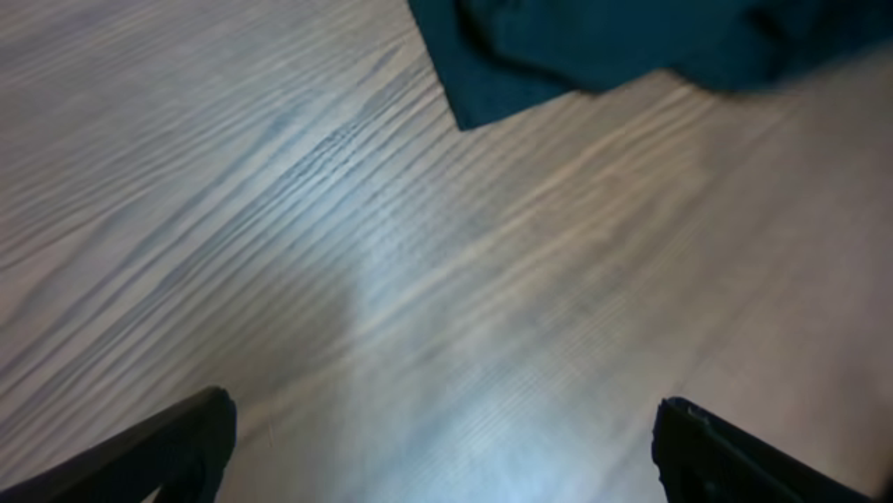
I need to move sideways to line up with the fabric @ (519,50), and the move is 1.8 inches to the right.
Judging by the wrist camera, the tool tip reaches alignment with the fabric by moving up.
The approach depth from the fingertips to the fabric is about 9.4 inches.
